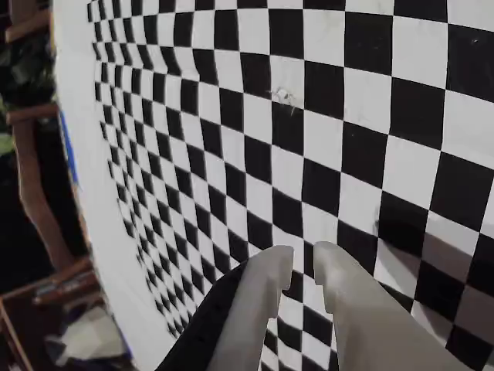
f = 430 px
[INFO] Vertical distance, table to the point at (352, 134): 0.0 inches
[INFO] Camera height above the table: 4.5 inches
